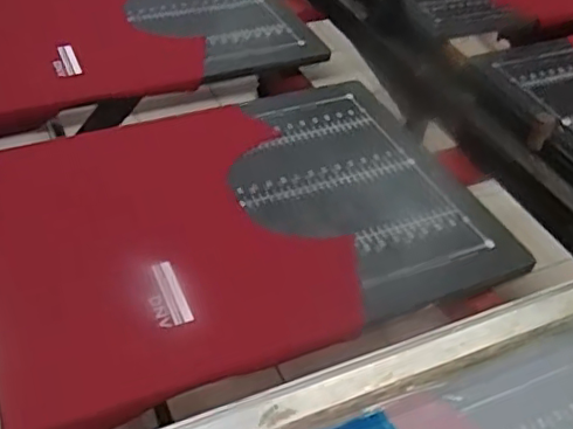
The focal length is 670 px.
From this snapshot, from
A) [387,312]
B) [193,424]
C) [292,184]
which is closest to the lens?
[193,424]

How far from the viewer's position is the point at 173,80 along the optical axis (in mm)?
967

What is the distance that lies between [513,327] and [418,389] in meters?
0.12

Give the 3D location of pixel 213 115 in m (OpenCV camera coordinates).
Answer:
(-0.101, -0.137, 0.900)

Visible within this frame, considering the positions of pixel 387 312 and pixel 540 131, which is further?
pixel 540 131

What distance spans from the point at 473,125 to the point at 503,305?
299mm

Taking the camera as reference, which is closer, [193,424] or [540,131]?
[193,424]

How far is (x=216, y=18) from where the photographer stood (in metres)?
1.09

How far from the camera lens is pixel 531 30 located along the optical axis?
1.21m

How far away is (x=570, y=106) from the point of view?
1042 mm

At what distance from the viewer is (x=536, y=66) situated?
1084mm

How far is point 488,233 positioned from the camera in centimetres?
82.6

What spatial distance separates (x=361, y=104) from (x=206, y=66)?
0.25m

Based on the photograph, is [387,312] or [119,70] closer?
[387,312]

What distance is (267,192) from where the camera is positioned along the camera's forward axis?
0.83 meters

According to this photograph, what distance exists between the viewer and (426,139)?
931mm

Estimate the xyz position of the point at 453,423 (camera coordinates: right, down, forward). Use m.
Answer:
(0.151, 0.191, 0.648)

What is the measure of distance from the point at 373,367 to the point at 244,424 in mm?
136

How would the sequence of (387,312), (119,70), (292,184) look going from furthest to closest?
1. (119,70)
2. (292,184)
3. (387,312)

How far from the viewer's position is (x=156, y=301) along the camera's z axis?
690mm

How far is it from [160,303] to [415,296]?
0.902ft

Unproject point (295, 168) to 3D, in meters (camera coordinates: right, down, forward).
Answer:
(0.009, -0.060, 0.857)

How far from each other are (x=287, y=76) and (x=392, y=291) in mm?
470
